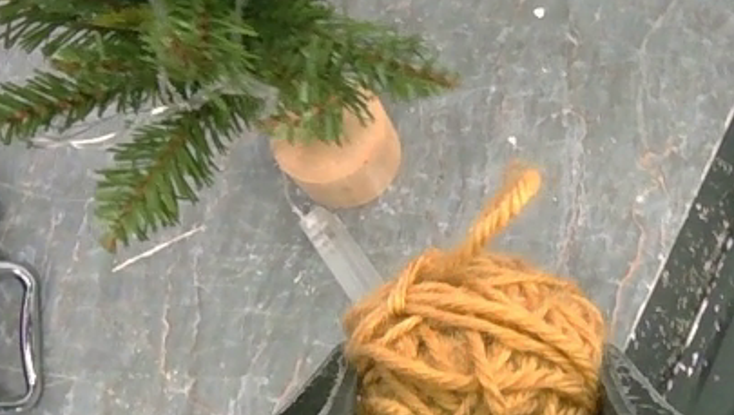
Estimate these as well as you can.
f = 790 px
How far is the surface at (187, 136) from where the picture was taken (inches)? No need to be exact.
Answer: Maybe 13 inches.
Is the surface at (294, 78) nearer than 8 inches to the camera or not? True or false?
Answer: false
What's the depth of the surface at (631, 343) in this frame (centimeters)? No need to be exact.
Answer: Estimated at 46 centimeters.
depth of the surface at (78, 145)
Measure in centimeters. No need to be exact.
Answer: It's about 60 centimeters away.
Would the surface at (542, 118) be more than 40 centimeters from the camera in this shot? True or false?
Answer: true
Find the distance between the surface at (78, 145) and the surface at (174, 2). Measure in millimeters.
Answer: Approximately 363 millimeters.
